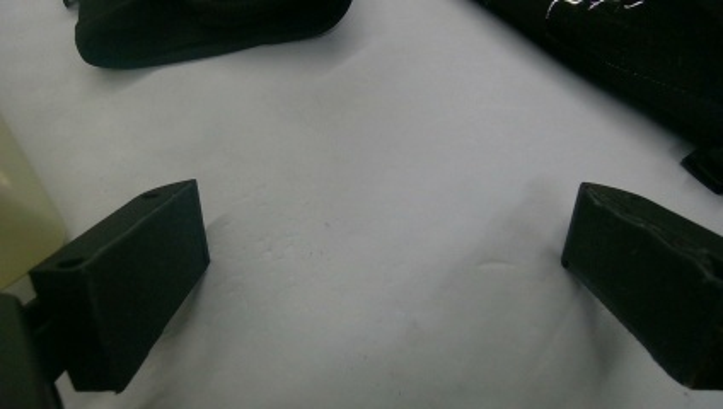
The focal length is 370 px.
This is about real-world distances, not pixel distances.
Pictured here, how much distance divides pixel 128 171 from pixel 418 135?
3.37 inches

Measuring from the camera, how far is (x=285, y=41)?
0.420 feet

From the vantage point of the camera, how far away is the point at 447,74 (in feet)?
0.408

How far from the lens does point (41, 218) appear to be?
8.7 cm

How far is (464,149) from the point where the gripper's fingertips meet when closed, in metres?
0.028

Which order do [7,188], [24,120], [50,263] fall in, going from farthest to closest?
[24,120], [7,188], [50,263]

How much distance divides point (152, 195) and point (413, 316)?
0.065 metres

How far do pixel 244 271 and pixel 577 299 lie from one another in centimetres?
8.5

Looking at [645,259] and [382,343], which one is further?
[382,343]

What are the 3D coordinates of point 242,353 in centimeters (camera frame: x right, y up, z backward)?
(-2.8, -3.5, -8.7)

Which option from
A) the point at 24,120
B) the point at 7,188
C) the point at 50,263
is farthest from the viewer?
the point at 24,120

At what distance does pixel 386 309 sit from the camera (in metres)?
0.092

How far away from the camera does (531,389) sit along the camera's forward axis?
8.5 centimetres

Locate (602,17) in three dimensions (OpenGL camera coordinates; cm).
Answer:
(7.7, 6.0, -11.7)

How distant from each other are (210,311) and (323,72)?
0.081 metres

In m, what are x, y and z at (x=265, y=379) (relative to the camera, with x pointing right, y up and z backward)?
(-0.022, -0.040, -0.085)

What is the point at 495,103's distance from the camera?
0.120m

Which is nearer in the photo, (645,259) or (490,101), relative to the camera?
(645,259)

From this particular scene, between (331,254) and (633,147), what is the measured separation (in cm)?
9.9

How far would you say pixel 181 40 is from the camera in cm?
11.9

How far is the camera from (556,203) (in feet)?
0.345

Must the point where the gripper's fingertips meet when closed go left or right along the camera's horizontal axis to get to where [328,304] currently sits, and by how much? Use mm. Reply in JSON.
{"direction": "left", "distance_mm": 18}

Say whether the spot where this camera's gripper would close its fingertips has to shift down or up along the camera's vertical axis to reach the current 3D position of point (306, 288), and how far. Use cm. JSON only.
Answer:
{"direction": "down", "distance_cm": 1.9}

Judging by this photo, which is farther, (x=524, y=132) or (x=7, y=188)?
(x=524, y=132)

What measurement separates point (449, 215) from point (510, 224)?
0.056 ft

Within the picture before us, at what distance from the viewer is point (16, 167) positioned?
0.304 feet

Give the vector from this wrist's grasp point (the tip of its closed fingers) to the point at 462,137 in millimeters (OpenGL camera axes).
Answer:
(21, 23, -2)
